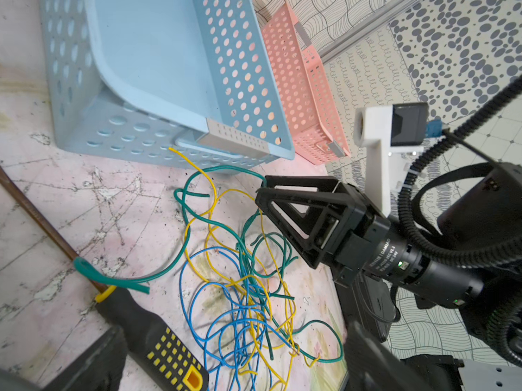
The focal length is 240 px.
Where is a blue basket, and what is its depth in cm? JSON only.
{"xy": [121, 135], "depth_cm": 15.6}
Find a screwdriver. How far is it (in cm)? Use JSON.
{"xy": [153, 344], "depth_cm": 14.5}
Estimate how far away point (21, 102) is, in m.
0.148
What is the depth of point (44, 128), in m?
0.154
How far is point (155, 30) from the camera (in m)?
0.262
